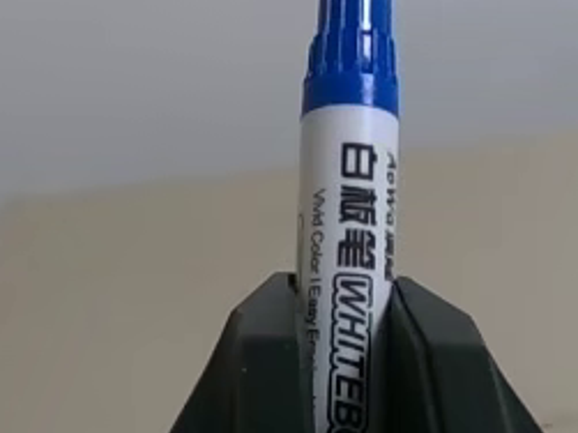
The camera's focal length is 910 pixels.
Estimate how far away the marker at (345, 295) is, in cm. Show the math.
Physical size ≈ 1.2 cm
Endpoints: (300, 295), (390, 296)
Size in pixels = sqrt((390 - 300)^2 + (296 - 295)^2) = 90 px
Depth = focal length * physical size / size in pixels = 910 * 1.2 / 90 = 12.1 cm
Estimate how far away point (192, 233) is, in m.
0.779
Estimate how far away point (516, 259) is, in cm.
62.2
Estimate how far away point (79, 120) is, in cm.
92.5
